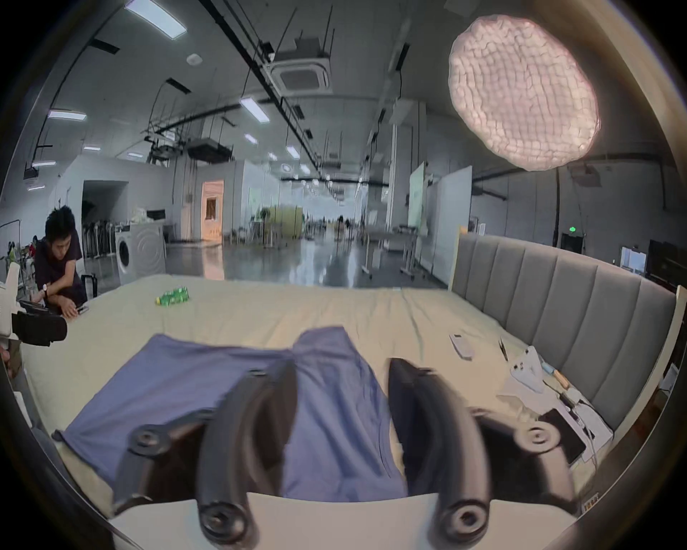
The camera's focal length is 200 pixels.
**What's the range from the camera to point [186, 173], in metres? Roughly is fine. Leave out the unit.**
5.27

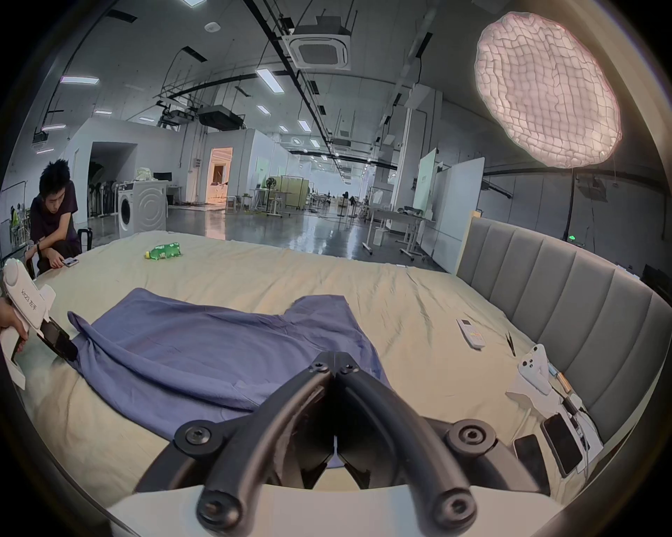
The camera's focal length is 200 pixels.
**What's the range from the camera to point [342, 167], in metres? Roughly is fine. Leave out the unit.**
6.67

